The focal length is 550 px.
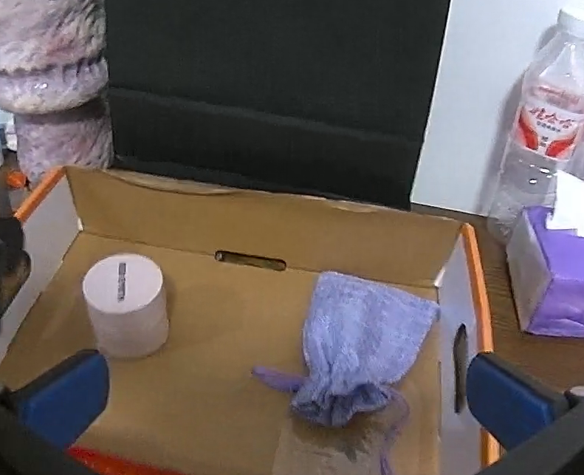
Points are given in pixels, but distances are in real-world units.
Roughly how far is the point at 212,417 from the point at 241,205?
0.162 metres

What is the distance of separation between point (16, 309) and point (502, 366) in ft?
1.182

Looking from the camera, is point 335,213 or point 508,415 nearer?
point 508,415

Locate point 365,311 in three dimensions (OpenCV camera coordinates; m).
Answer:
(0.052, 0.053, 0.391)

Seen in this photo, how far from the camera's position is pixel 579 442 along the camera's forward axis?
2.77 inches

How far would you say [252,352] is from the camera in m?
0.382

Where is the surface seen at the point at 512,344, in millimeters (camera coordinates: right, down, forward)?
(172, 84, 400)

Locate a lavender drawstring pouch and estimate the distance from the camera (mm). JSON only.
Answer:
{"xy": [356, 354], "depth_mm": 351}

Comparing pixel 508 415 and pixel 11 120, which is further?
pixel 11 120

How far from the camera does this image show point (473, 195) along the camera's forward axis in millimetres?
539

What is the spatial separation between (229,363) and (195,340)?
32mm

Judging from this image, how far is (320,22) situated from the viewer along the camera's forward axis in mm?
348

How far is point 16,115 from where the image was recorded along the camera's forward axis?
0.481m

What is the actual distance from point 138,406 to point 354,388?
14.0cm

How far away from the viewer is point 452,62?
46.2cm

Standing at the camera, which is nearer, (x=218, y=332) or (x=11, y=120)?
(x=218, y=332)

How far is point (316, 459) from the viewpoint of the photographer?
0.320 meters

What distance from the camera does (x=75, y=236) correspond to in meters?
0.455
